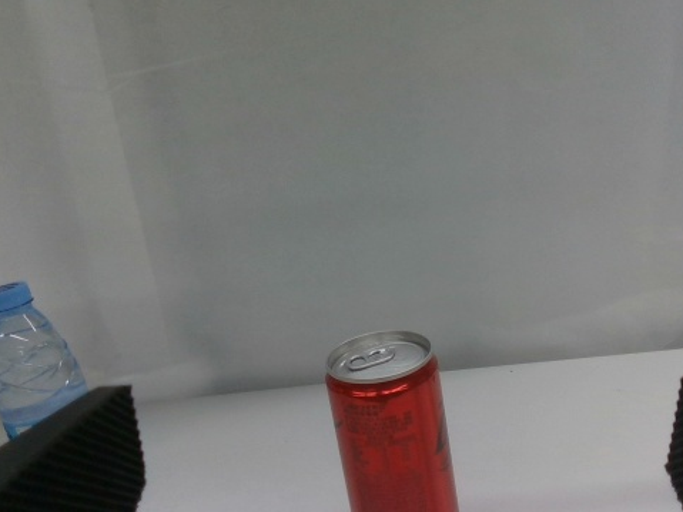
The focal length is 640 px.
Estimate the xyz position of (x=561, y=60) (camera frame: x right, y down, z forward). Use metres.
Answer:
(0.181, -0.161, 0.524)

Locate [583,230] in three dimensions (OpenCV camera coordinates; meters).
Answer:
(0.217, -0.023, 0.568)

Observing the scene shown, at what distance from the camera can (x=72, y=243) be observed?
612mm

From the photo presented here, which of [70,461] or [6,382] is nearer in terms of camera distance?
[70,461]

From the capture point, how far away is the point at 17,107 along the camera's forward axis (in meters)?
0.575

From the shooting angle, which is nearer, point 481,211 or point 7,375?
point 7,375

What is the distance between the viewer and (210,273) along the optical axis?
61.3 cm

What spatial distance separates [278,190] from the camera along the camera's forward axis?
1.908 ft

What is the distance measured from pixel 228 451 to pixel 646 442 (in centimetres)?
32.4

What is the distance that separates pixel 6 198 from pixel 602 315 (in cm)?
55.8

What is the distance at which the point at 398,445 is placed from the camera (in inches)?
11.49

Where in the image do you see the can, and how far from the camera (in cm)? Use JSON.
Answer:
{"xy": [391, 424], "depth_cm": 28.9}

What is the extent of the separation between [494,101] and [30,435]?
49.8 cm

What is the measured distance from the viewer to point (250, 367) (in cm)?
64.5

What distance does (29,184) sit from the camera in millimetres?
597

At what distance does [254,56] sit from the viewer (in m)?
0.548

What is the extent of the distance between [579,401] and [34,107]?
521 millimetres

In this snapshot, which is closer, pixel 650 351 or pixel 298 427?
pixel 298 427
